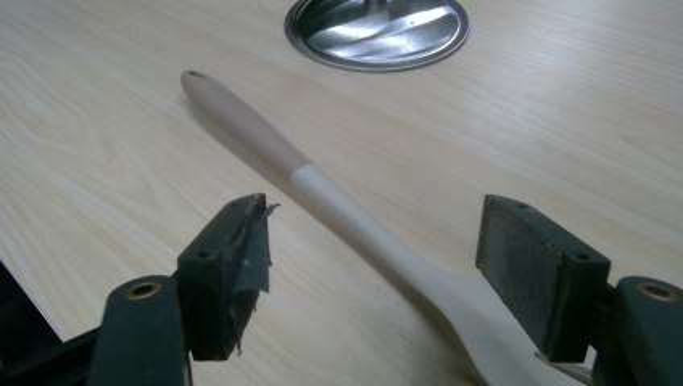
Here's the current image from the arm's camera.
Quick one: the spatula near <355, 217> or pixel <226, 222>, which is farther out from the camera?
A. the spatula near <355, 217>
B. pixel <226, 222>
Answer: A.
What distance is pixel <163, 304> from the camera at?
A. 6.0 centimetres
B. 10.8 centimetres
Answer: A.
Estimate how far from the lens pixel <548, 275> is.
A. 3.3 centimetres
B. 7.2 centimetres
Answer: B.
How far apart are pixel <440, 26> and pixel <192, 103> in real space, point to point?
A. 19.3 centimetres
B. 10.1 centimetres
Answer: A.
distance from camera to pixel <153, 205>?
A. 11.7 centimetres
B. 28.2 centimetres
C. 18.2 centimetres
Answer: C.
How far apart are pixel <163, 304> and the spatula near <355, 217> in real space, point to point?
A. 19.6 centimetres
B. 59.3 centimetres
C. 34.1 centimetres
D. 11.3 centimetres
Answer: D.
